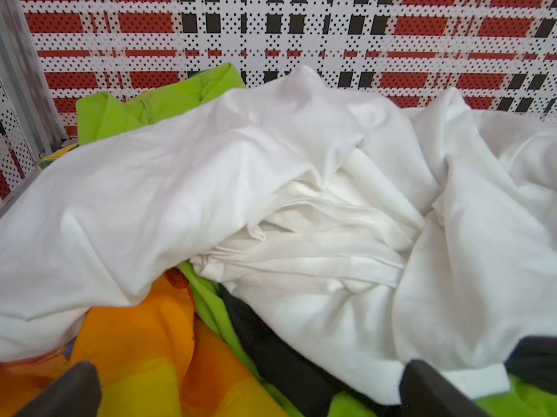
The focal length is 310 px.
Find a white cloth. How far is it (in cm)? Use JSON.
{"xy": [440, 233], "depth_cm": 16.4}
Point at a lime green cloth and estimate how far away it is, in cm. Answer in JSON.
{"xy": [107, 118], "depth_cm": 27.5}
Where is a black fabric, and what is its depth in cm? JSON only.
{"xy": [309, 386], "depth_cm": 15.9}
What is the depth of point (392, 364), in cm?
14.3
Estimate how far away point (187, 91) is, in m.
0.361
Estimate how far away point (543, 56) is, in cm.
44.2
